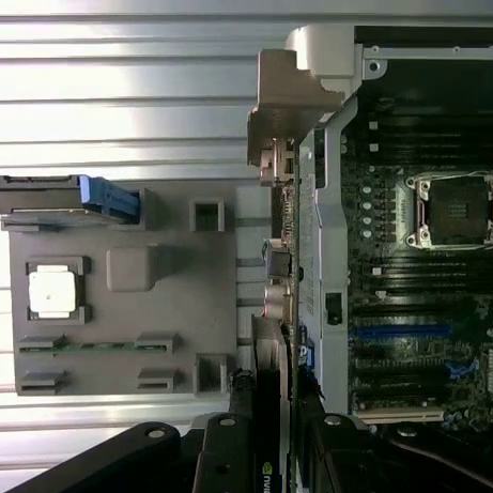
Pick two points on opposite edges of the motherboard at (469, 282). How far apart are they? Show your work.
Physical span ≈ 30.6 cm
Edges: (469, 116), (469, 429)
Apparent span = 429 - 116 = 313 px
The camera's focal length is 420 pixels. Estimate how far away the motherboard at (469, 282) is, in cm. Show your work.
Depth = focal length × physical span / apparent span = 420 × 30.6 / 313 = 41.1 cm
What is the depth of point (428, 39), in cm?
24.8
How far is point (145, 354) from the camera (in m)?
0.41
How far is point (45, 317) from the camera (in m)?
0.40
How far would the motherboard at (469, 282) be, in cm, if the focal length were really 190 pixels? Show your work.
Depth = focal length × physical span / apparent span = 190 × 30.6 / 313 = 18.6 cm
